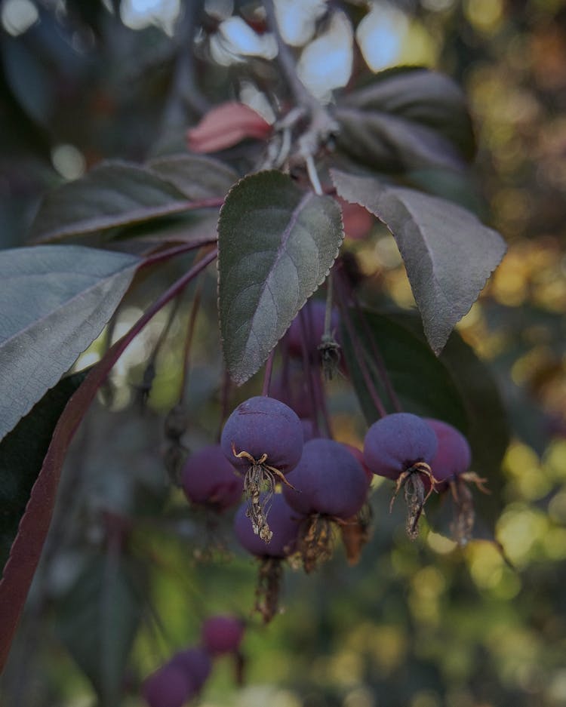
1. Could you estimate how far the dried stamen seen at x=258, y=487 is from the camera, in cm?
Roughly 22.9 centimeters.
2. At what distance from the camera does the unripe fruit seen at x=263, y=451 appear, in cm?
Somewhere near 22.4 centimeters.
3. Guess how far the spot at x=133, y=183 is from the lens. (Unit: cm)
Around 29.7 centimeters.
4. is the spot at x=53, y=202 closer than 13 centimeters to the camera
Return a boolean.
False
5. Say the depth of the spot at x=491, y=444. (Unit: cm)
Roughly 31.4 centimeters from the viewpoint.
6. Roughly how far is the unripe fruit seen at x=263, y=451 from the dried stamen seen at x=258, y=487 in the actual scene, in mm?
About 9 millimeters apart.
